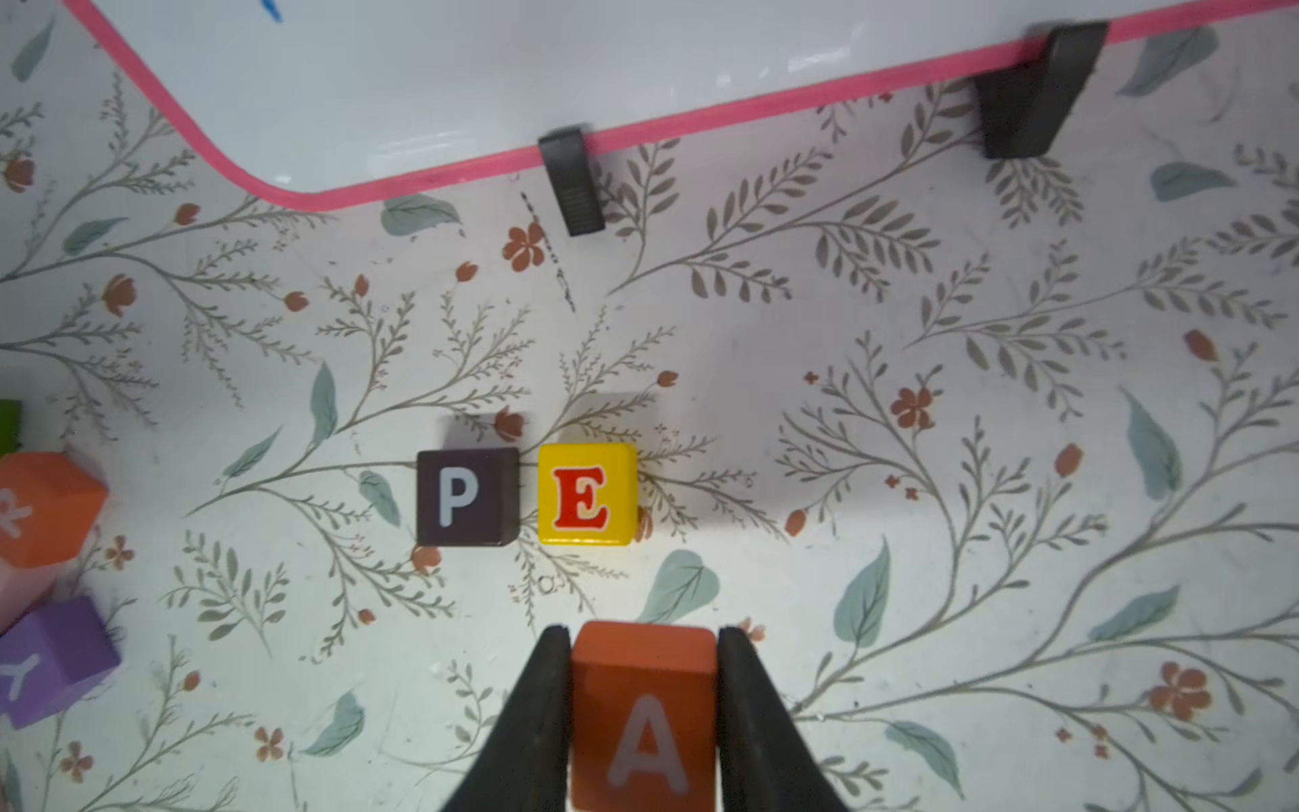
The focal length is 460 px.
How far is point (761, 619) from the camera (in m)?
0.15
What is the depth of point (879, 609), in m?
0.15
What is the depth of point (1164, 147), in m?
0.14
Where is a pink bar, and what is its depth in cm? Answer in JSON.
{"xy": [805, 94], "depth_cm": 13.5}
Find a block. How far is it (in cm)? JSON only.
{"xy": [588, 488], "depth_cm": 13.9}
